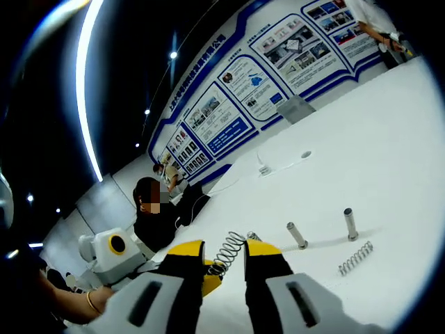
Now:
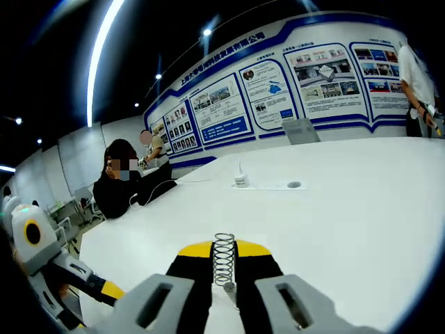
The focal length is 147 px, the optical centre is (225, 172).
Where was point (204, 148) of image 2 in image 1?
[216, 160]
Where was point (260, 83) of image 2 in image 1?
[241, 81]
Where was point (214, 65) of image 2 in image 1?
[193, 81]
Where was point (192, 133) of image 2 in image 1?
[200, 151]
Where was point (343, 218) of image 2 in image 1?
[350, 161]
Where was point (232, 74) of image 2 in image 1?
[213, 83]
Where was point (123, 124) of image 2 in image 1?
[132, 167]
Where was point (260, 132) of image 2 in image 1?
[260, 125]
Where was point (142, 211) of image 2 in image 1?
[190, 229]
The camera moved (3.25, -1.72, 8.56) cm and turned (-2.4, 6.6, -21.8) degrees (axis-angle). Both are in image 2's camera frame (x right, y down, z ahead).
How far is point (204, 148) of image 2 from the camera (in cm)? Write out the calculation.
Match in image 1: (216, 160)
Lens distortion: small
Without the rotation = (216, 160) rotated by (2.4, -6.6, 21.8) degrees = (206, 148)
Parallax in x = 206 - 204 = 2 px, too small to triangulate
Estimated depth ~ 305.1 cm
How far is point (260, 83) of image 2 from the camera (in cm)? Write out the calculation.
Match in image 1: (241, 81)
Lens distortion: too large to triangulate
Estimated depth ~ 182.7 cm
